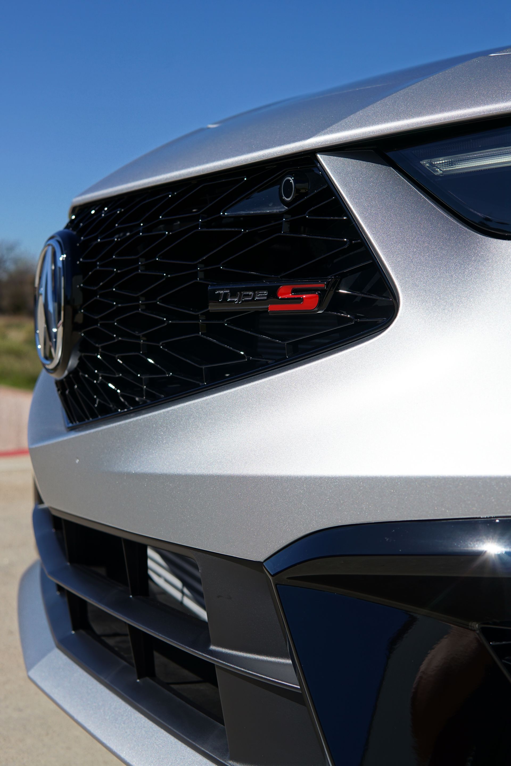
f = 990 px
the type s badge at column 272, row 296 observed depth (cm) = 84.5
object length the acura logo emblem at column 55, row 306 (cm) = 15.8
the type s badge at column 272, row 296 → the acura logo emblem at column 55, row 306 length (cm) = 33.0
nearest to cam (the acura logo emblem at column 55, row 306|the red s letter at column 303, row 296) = red s letter
